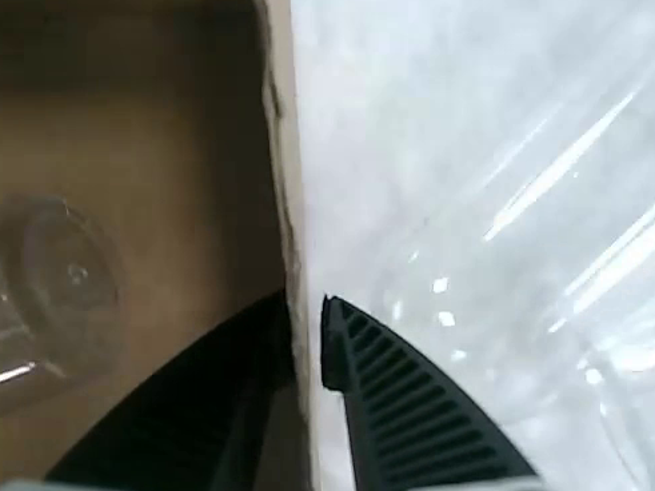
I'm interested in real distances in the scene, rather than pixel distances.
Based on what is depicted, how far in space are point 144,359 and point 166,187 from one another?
0.047m

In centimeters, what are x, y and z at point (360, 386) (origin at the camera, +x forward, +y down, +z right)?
(10.9, 2.6, 0.6)

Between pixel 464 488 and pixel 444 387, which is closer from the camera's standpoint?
pixel 464 488

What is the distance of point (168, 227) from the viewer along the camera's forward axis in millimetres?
150

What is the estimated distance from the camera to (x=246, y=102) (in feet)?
0.467

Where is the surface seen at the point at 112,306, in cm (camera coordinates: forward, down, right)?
(15.5, 1.6, -5.5)

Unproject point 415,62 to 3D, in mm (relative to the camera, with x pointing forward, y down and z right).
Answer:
(139, -42, 20)

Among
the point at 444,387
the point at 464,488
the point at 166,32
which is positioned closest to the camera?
the point at 464,488

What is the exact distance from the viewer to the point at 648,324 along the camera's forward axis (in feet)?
0.493

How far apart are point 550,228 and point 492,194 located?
17mm

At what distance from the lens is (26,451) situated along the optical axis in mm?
166

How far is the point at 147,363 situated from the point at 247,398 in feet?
0.211

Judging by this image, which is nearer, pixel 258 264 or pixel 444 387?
pixel 444 387

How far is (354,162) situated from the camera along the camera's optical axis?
0.475 ft

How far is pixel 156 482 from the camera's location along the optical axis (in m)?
0.085

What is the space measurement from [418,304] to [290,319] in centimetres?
3.5

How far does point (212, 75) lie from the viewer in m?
0.141

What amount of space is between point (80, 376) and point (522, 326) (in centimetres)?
11.6

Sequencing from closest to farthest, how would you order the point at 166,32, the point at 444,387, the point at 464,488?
the point at 464,488, the point at 444,387, the point at 166,32

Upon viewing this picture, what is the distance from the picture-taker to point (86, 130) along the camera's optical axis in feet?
0.476

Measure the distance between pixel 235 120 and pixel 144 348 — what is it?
0.065 m

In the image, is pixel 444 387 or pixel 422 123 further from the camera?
pixel 422 123

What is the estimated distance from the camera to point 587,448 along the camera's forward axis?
15.9 cm
